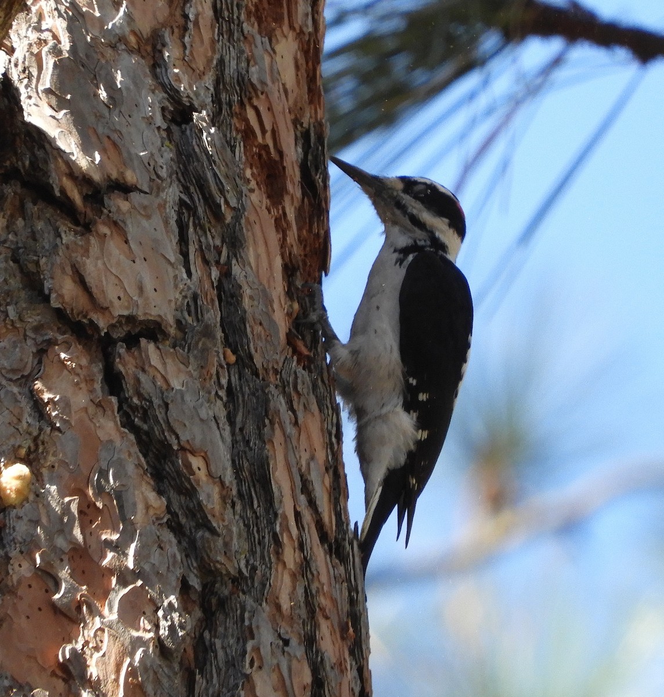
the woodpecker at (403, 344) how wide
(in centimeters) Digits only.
6.9
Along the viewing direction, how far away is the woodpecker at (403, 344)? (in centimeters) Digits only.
65.0
